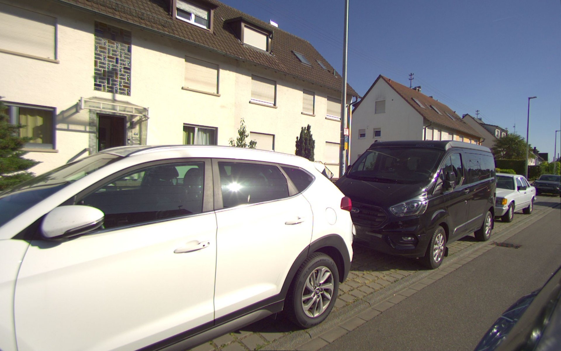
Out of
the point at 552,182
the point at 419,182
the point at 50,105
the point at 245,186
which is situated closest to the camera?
the point at 245,186

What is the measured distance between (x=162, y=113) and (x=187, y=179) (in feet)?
33.6

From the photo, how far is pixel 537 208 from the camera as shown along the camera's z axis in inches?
473

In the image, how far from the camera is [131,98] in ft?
34.5

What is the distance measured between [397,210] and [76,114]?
33.0 ft

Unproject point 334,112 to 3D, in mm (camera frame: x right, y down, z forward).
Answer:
(3650, -3617, 18194)

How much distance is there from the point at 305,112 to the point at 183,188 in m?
14.7

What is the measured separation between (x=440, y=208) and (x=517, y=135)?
34.7 metres

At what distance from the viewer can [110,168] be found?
1.79 m

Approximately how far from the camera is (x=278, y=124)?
15.1 m

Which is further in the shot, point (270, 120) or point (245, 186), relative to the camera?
point (270, 120)

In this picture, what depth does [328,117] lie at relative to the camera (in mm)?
17579

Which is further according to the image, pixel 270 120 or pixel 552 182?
pixel 552 182

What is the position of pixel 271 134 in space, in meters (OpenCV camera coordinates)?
(-0.25, -1.87, 14.93)

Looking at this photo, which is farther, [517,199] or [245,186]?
[517,199]

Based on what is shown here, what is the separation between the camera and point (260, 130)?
565 inches

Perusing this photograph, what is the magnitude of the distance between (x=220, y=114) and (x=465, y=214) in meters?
10.2

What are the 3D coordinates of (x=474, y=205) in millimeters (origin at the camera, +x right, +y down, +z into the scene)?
(3759, 616, 5509)

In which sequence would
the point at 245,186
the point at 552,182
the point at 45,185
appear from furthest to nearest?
the point at 552,182 → the point at 245,186 → the point at 45,185

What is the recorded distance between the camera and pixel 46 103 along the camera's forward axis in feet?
29.3

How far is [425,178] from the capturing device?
4593mm

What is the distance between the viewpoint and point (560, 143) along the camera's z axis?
47.4 metres

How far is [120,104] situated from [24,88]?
2557mm
